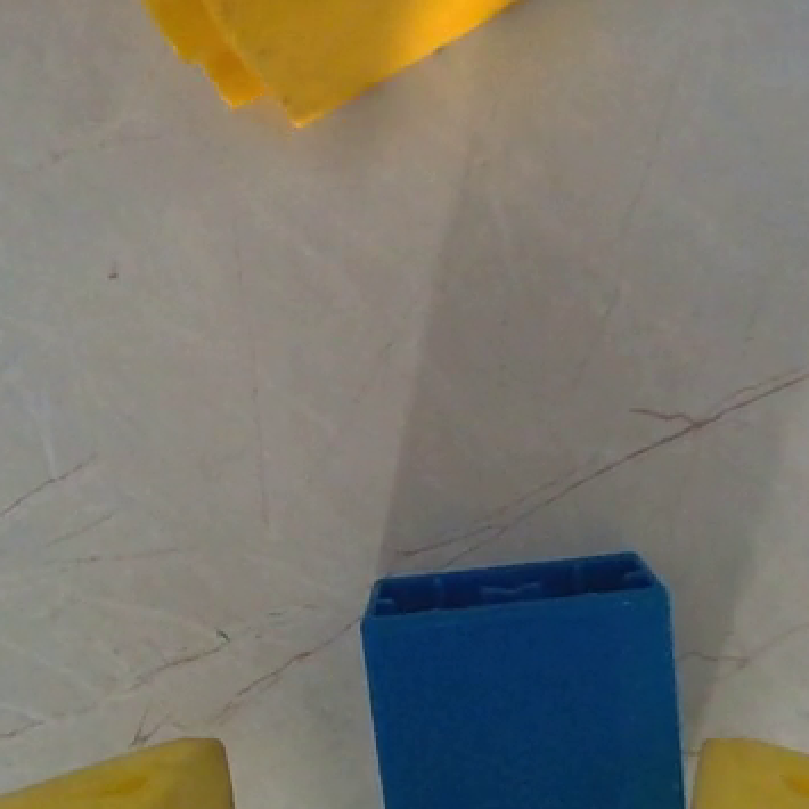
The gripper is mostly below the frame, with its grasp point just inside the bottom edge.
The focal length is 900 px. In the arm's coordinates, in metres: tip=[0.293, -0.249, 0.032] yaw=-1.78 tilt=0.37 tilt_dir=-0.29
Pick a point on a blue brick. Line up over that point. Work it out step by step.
Blue brick: pixel (523, 680)
Spot straight below the gripper: (464, 788)
Offset right in the picture ≈ 0.006 m
Offset up in the picture ≈ 0.011 m
Picture right, in the arm's axes = (cos(yaw), sin(yaw)) = (cos(-1.78), sin(-1.78)) = (-0.208, -0.978)
Picture up, in the arm's axes = (-sin(yaw), cos(yaw)) = (0.978, -0.208)
Move = offset right × picture right + offset up × picture up = 0.006 × (-0.208, -0.978) + 0.011 × (0.978, -0.208) = (0.010, -0.008) m
Goal = tip + move = (0.293, -0.249) + (0.010, -0.008) = (0.303, -0.257) m
Distance to move = √(0.010² + (-0.008)²) = 0.013 m
Lined up before moving (within 0.02 m)? 0.013 < 0.02, so yes
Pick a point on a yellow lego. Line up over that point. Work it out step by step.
Yellow lego: pixel (299, 1)
Spot straight below the gripper: (464, 788)
Offset right in the picture ≈ -0.013 m
Offset up in the picture ≈ 0.072 m
Picture right, in the arm's axes = (cos(yaw), sin(yaw)) = (cos(-1.78), sin(-1.78)) = (-0.208, -0.978)
Picture up, in the arm's axes = (-sin(yaw), cos(yaw)) = (0.978, -0.208)
Move = offset right × picture right + offset up × picture up = -0.013 × (-0.208, -0.978) + 0.072 × (0.978, -0.208) = (0.073, -0.002) m
Goal = tip + move = (0.293, -0.249) + (0.073, -0.002) = (0.366, -0.251) m
Distance to move = √(0.073² + (-0.002)²) = 0.073 m
Lined up before moving (within 0.02 m)? 0.073 ≥ 0.02, so no
